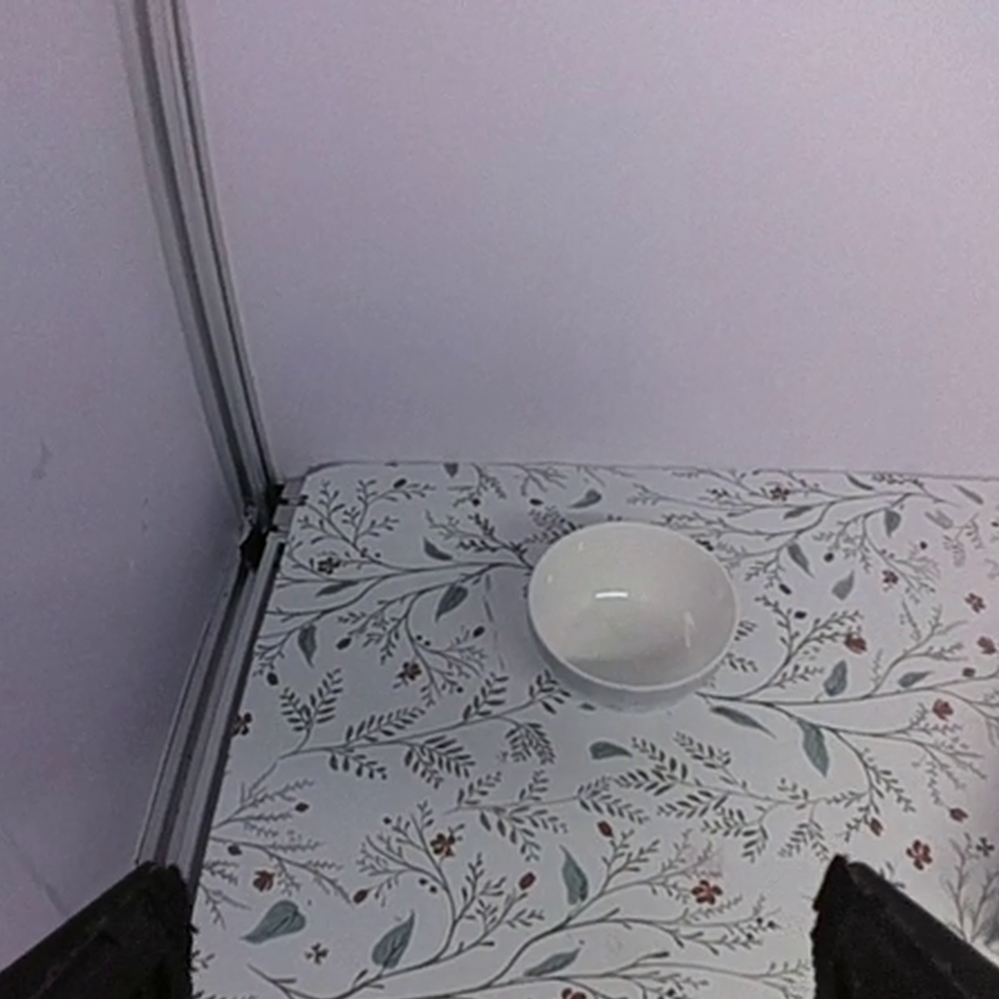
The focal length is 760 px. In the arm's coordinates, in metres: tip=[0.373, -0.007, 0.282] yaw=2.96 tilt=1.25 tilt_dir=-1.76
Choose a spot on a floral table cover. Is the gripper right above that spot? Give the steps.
Floral table cover: at (473, 872)
Spot straight below the gripper: below the image
Gap right in the image ≈ -0.012 m
Gap up in the image ≈ 0.109 m
Image right, in the arm's axes = (cos(yaw), sin(yaw)) = (cos(2.96), sin(2.96)) = (-0.984, 0.181)
Image up, in the arm's axes = (-sin(yaw), cos(yaw)) = (-0.181, -0.984)
Move = gap right · image right + gap up · image up = -0.012 · (-0.984, 0.181) + 0.109 · (-0.181, -0.984) = (-0.008, -0.109) m
New position = tip + move = (0.373, -0.007) + (-0.008, -0.109) = (0.365, -0.116) m
Distance to move = √((-0.008)² + (-0.109)²) = 0.109 m
Lined up (within 0.02 m)? 0.109 ≥ 0.02, so no
